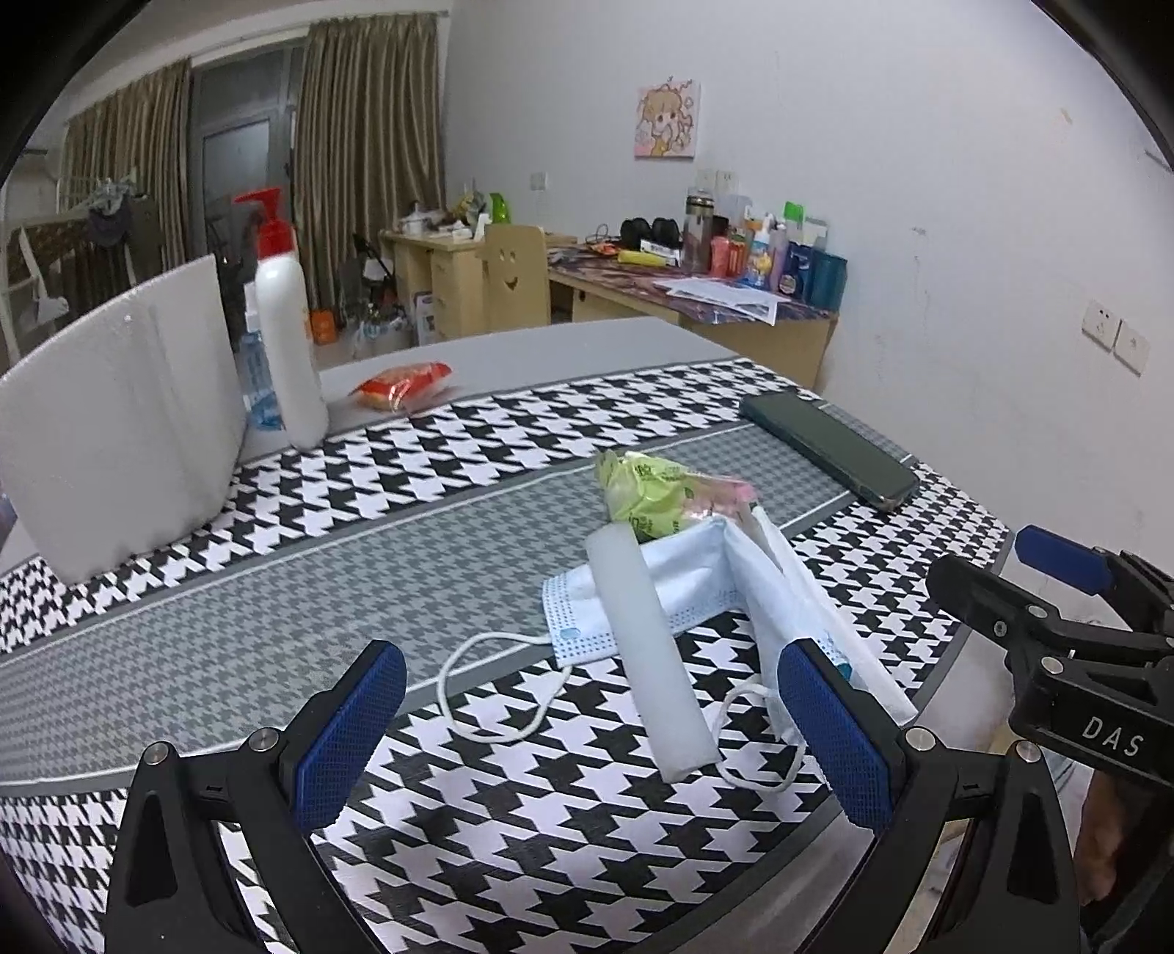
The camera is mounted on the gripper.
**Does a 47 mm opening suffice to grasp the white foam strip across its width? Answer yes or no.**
Yes.

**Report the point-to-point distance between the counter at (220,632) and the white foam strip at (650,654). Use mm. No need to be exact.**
Approximately 209 mm.

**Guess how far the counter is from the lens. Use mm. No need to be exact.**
Approximately 164 mm.

